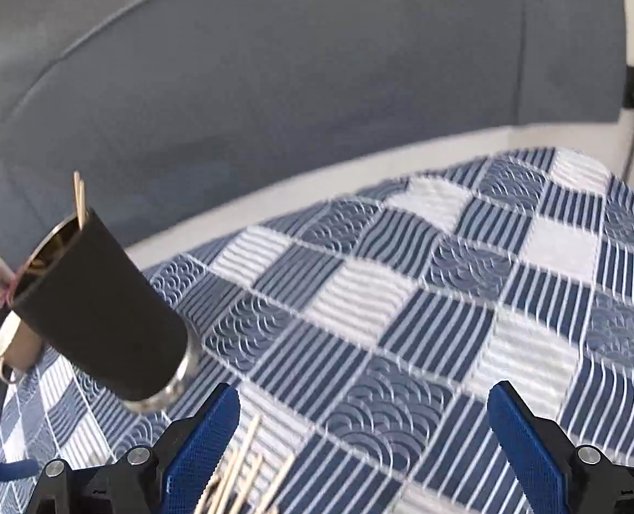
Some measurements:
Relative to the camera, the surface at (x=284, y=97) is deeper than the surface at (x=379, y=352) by 13.0 centimeters.
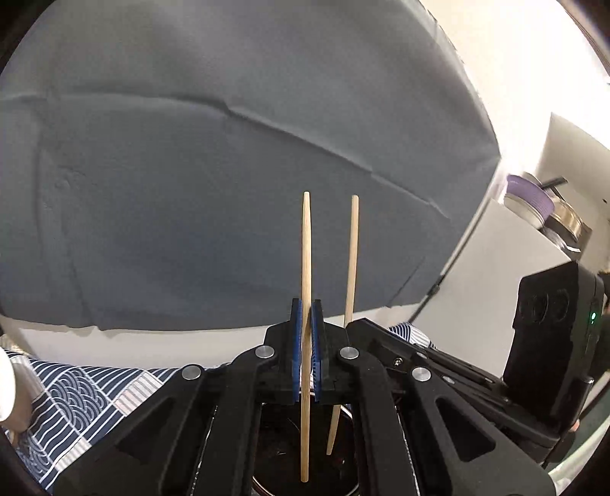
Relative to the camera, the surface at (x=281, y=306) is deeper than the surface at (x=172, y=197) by 19.2 centimeters.
